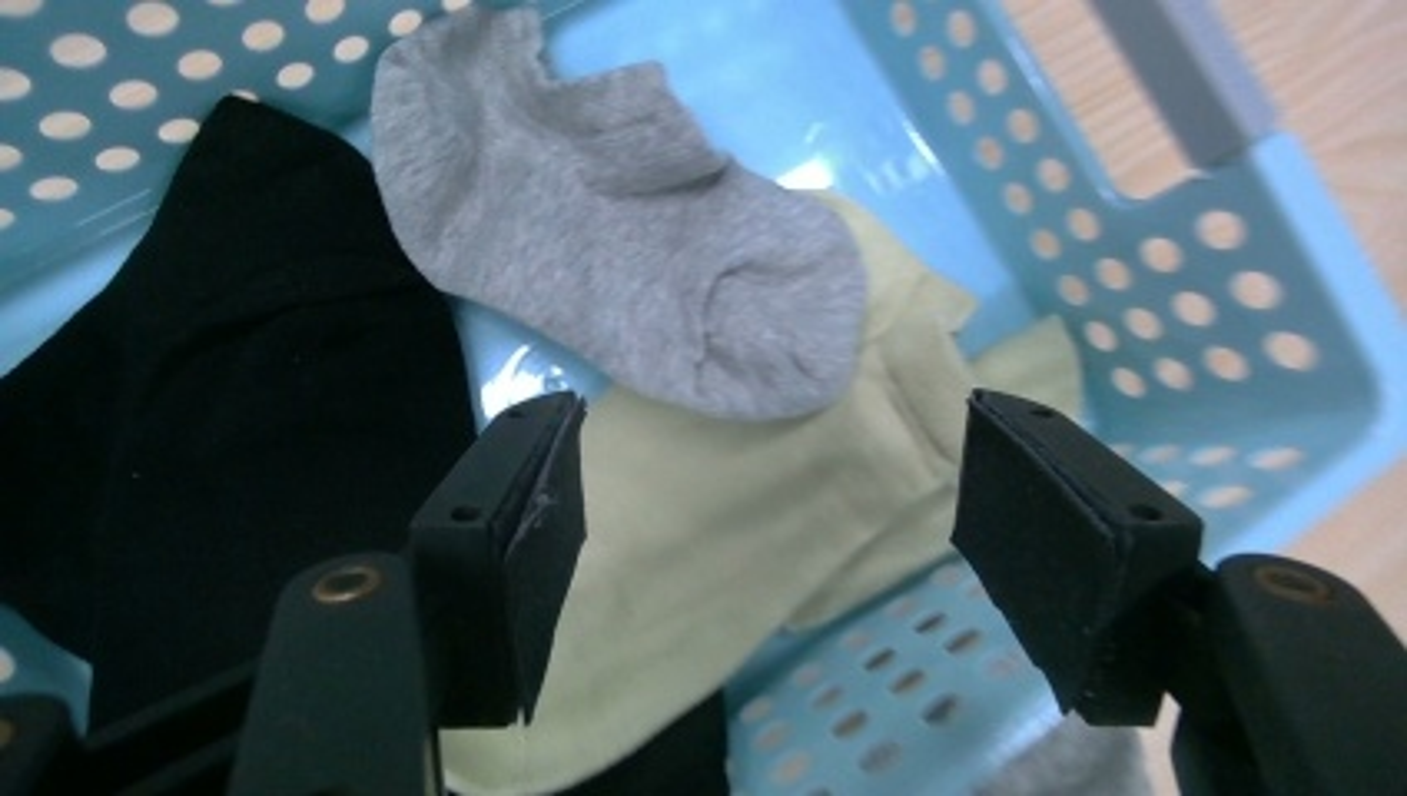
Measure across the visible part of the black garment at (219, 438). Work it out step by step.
True size ~ 12.3 cm
Opposite edges: (59, 641), (386, 228)
Size in pixels = sqrt((386 - 59)**2 + (641 - 228)**2) = 527 px
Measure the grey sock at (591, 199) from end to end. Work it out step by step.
True size ~ 13.5 cm
Opposite edges: (375, 87), (858, 337)
Size in pixels = sqrt((858 - 375)**2 + (337 - 87)**2) = 544 px
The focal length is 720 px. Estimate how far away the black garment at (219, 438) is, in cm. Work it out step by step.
Depth = focal length * true size / size in pixels = 720 * 12.3 / 527 = 16.8 cm
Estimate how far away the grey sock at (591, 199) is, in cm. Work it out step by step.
Depth = focal length * true size / size in pixels = 720 * 13.5 / 544 = 17.9 cm
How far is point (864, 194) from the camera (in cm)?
21.5
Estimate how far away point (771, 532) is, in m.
0.19
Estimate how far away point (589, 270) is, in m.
0.18
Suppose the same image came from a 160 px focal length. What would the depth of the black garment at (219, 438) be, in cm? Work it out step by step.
Depth = focal length * true size / size in pixels = 160 * 12.3 / 527 = 3.7 cm
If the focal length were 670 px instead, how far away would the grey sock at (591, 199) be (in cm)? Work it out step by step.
Depth = focal length * true size / size in pixels = 670 * 13.5 / 544 = 16.6 cm
